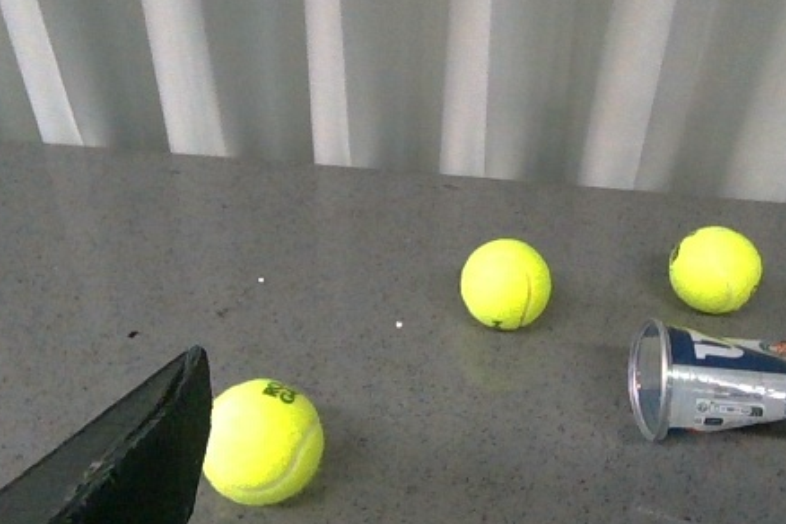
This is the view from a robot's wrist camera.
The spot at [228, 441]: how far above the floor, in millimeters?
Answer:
56 millimetres
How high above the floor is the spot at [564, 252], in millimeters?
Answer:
0 millimetres
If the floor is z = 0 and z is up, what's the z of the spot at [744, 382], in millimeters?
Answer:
62 millimetres
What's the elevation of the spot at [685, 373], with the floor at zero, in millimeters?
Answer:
62 millimetres
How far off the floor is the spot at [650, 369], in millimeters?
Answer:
26 millimetres
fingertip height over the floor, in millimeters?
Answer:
272 millimetres
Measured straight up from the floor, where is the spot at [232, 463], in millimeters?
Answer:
47 millimetres
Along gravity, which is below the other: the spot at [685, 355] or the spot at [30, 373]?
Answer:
the spot at [30, 373]
